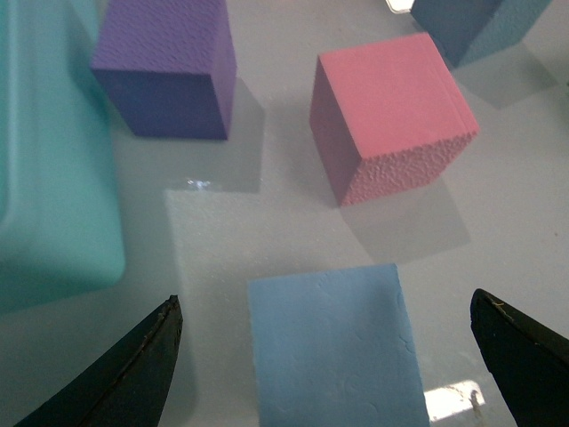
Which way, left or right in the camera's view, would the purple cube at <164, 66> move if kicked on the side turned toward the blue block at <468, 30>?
left
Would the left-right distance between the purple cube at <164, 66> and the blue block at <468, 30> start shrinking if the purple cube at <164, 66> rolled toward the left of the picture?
no
